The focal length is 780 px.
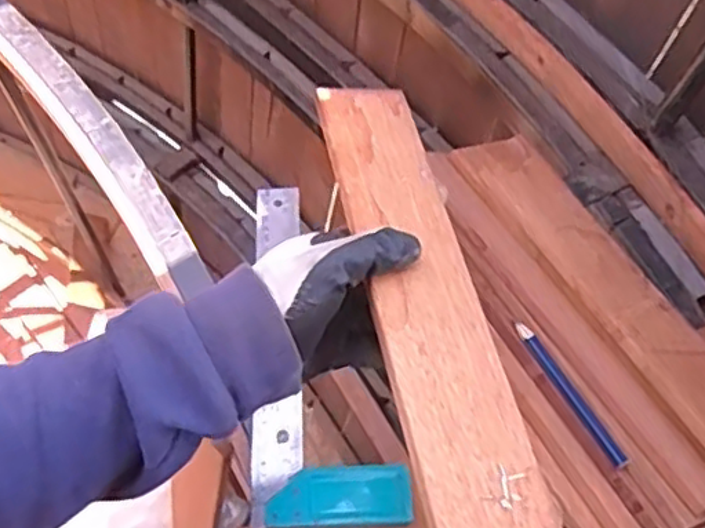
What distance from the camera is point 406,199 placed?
501 mm

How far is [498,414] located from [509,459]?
0.03m

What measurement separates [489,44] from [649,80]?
156 mm

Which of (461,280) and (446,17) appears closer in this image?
(461,280)

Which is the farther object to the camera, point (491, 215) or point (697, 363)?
point (491, 215)

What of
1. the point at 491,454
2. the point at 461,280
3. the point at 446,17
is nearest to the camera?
the point at 491,454

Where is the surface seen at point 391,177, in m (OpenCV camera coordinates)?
(0.025, -0.057, 0.514)

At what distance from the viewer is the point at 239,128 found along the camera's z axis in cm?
129.3

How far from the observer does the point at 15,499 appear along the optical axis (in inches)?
15.80

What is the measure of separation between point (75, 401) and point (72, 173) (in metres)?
1.28

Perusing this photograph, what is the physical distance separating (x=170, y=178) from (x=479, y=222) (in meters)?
0.84

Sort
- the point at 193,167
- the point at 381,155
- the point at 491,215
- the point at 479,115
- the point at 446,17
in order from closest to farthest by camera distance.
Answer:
the point at 381,155 < the point at 491,215 < the point at 446,17 < the point at 479,115 < the point at 193,167

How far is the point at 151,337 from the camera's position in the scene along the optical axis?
1.314ft

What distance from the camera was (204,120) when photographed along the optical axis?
1.31m

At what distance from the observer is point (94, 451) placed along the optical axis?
0.41m

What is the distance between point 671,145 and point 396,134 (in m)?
0.27

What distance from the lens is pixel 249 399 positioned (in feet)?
1.37

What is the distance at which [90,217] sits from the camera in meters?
1.57

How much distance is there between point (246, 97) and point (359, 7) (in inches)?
13.19

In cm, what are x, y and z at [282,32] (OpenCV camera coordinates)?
(-9.7, -31.8, 106.4)

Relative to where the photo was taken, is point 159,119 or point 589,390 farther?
point 159,119

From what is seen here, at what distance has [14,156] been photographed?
167.2cm

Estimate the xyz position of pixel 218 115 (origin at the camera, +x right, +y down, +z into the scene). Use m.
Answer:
(-0.225, -0.250, 1.295)
